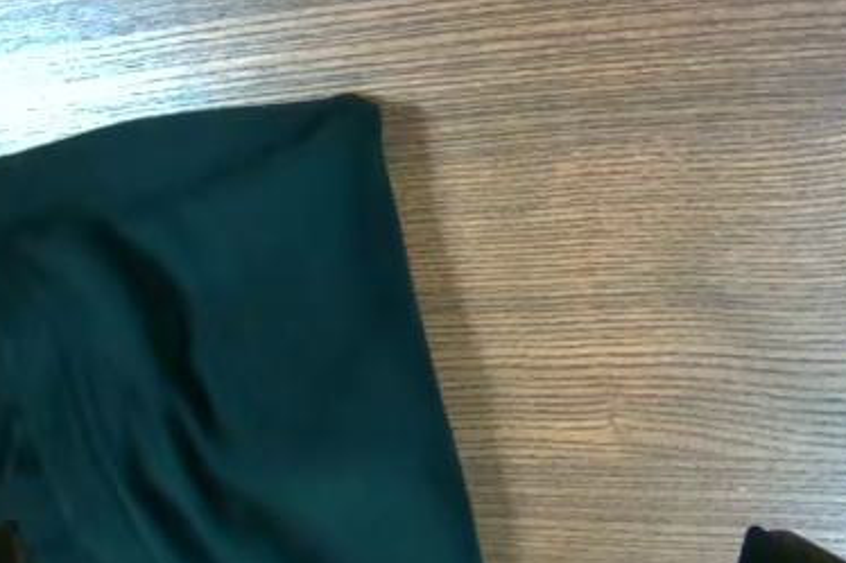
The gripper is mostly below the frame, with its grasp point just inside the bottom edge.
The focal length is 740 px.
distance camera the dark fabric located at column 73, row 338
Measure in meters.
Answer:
About 0.259 m.
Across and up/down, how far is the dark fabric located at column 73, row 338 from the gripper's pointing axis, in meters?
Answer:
You'd move 0.116 m to the left and 0.051 m down.
